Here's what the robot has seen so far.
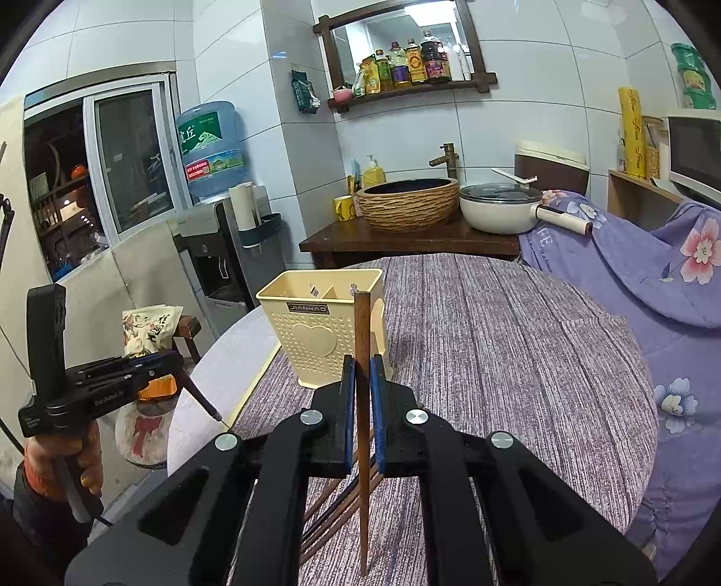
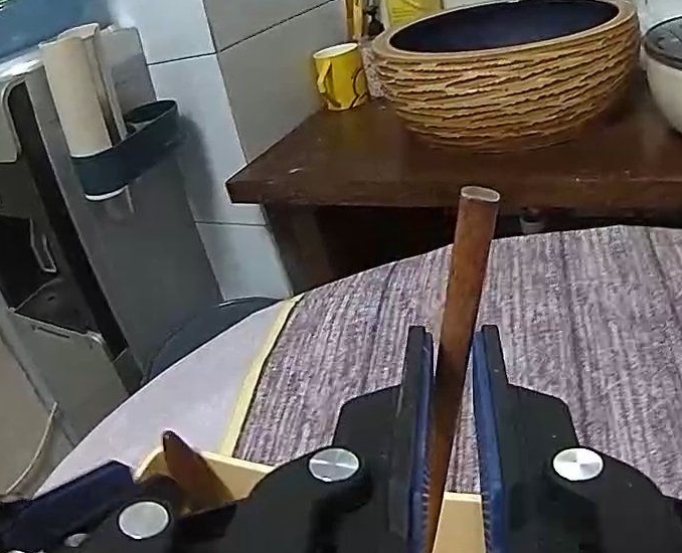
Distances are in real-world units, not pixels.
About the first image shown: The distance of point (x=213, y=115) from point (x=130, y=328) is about 80.5 centimeters.
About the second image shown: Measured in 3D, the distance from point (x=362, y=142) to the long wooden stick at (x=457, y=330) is 82.7 centimeters.
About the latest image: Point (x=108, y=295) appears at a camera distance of 94.8 centimeters.
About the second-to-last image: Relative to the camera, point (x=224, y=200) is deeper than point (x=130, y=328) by 31.6 centimeters.
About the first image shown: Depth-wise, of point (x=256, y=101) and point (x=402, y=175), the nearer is point (x=256, y=101).
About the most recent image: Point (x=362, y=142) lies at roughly 92.3 centimeters from the camera.
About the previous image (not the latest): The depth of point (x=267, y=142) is 95.8 centimeters.
